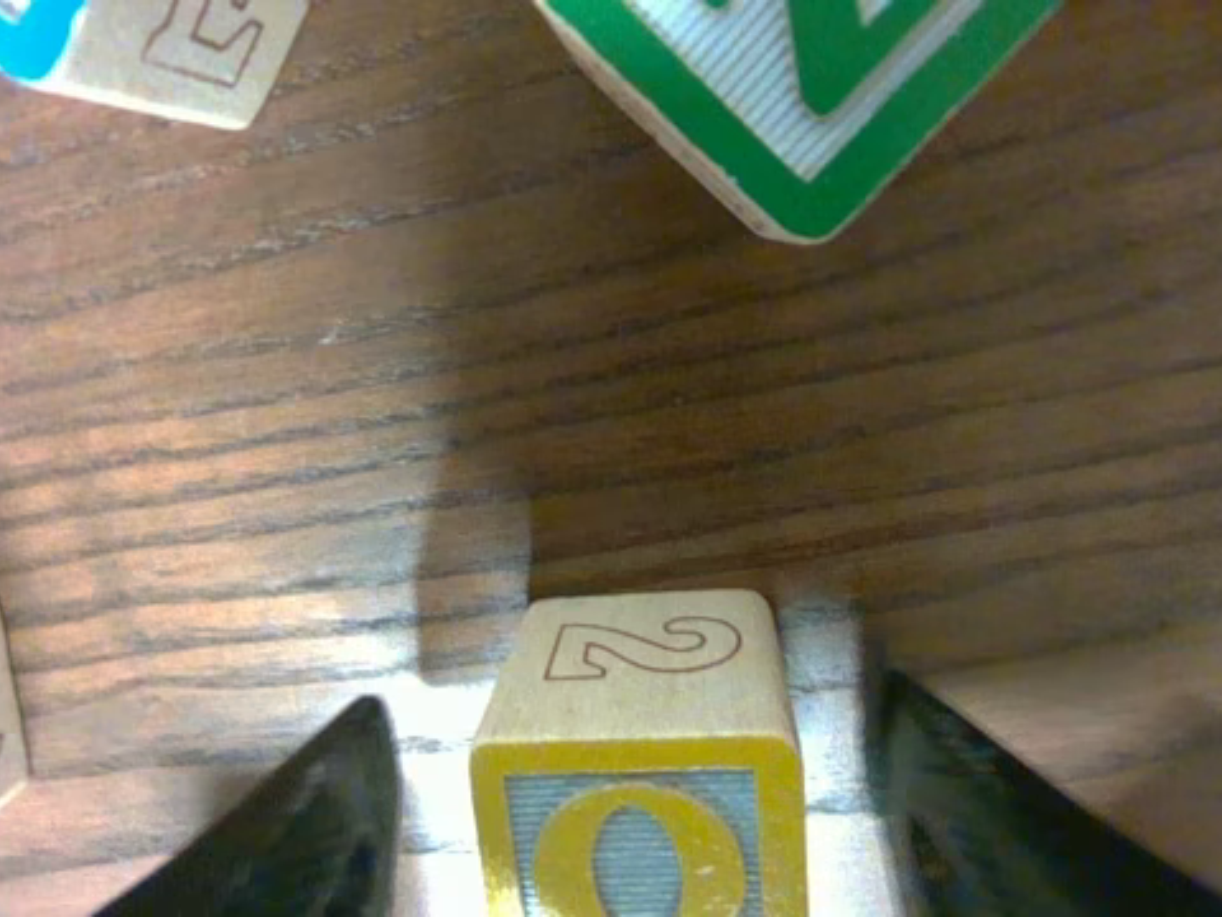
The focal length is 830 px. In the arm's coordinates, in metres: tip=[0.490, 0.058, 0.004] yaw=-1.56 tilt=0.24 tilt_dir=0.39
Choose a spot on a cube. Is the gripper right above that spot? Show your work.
Cube: at (793, 92)
Spot straight below the gripper: (611, 758)
Offset right in the picture ~ 0.015 m
Offset up in the picture ~ 0.066 m
Picture right, in the arm's axes = (cos(yaw), sin(yaw)) = (cos(-1.56), sin(-1.56)) = (0.011, -1.000)
Picture up, in the arm's axes = (-sin(yaw), cos(yaw)) = (1.000, 0.011)
Move = offset right * picture right + offset up * picture up = 0.015 * (0.011, -1.000) + 0.066 * (1.000, 0.011) = (0.066, -0.014) m
Goal = tip + move = (0.490, 0.058) + (0.066, -0.014) = (0.556, 0.044) m
Distance to move = sqrt(0.066**2 + (-0.014)**2) = 0.067 m
Lined up (within 0.02 m)? 0.067 >= 0.02, so no
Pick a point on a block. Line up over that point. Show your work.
Block: at (635, 762)
Spot straight below the gripper: (611, 758)
Offset right in the picture ~ 0.004 m
Offset up in the picture ~ 0.012 m
Picture right, in the arm's axes = (cos(yaw), sin(yaw)) = (cos(-1.56), sin(-1.56)) = (0.011, -1.000)
Picture up, in the arm's axes = (-sin(yaw), cos(yaw)) = (1.000, 0.011)
Move = offset right * picture right + offset up * picture up = 0.004 * (0.011, -1.000) + 0.012 * (1.000, 0.011) = (0.012, -0.004) m
Goal = tip + move = (0.490, 0.058) + (0.012, -0.004) = (0.502, 0.054) m
Distance to move = sqrt(0.012**2 + (-0.004)**2) = 0.013 m
Lined up already (within 0.02 m)? 0.013 < 0.02, so yes
